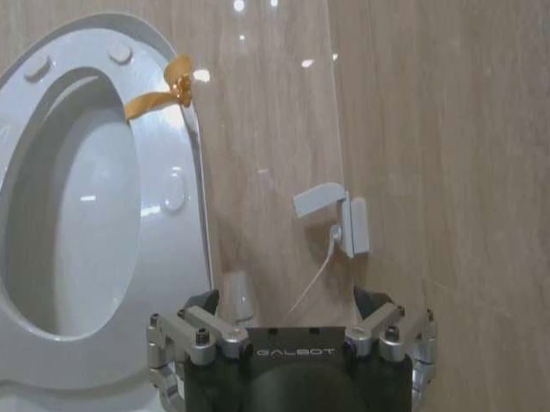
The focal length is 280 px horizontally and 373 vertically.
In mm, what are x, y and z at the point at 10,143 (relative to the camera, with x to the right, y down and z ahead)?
(-379, -66, 399)

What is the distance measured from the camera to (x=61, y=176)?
444mm

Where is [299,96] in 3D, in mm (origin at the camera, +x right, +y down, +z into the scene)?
(67, -222, 752)

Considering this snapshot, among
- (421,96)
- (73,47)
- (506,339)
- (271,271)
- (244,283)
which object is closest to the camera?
(506,339)

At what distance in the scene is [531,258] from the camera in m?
0.215

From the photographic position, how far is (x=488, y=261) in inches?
10.23

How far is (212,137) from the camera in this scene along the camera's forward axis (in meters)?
0.738

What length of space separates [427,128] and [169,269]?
35.2 cm

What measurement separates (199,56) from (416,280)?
2.164 feet

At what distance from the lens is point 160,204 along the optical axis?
36.8 centimetres

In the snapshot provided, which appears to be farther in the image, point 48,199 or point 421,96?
point 48,199

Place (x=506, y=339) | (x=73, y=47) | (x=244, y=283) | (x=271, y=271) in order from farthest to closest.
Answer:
(x=271, y=271) > (x=244, y=283) > (x=73, y=47) > (x=506, y=339)

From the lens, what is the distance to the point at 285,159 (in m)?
0.740

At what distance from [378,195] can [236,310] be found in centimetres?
31.1

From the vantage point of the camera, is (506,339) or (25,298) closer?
(506,339)

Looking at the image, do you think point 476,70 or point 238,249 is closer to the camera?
point 476,70

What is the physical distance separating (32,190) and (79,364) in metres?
0.208

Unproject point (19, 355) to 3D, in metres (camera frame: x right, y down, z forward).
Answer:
(-0.341, 0.150, 0.371)

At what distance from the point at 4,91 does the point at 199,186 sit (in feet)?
1.053

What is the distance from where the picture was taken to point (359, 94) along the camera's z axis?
0.571 m

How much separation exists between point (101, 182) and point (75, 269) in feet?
0.356

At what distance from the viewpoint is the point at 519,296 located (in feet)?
0.747

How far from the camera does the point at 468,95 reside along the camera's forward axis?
270mm
